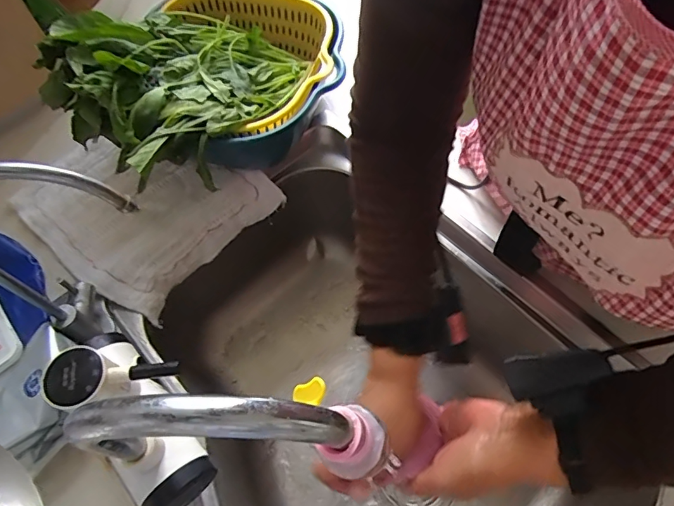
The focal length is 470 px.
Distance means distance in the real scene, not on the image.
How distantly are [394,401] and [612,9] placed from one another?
1.017 feet

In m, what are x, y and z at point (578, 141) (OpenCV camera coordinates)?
(0.101, -0.047, 0.199)

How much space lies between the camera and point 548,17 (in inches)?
8.17

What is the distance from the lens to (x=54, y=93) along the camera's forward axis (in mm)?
463

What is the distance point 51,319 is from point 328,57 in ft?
1.25

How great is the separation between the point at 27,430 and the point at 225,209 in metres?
0.28

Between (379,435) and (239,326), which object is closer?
(379,435)

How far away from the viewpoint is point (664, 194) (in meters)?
0.19

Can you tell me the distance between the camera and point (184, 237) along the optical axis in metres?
0.53

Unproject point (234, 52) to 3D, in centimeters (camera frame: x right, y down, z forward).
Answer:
(-12.1, -23.4, 55.0)

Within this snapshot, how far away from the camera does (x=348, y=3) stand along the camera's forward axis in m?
1.16

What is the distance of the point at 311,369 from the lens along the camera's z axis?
2.095 ft

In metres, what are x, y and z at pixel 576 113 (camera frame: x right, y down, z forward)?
(0.092, -0.054, 0.182)

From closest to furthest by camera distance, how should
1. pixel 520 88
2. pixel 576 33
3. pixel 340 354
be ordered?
pixel 576 33
pixel 520 88
pixel 340 354

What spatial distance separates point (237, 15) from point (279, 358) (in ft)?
1.49

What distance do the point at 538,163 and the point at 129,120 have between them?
371 mm

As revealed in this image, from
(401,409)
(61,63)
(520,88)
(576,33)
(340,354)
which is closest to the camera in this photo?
(576,33)

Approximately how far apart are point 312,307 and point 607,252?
1.553 feet

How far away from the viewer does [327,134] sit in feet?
1.90

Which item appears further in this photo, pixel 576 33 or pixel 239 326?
pixel 239 326

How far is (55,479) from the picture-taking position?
411 mm

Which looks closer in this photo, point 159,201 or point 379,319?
point 379,319

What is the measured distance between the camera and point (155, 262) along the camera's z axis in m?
0.52
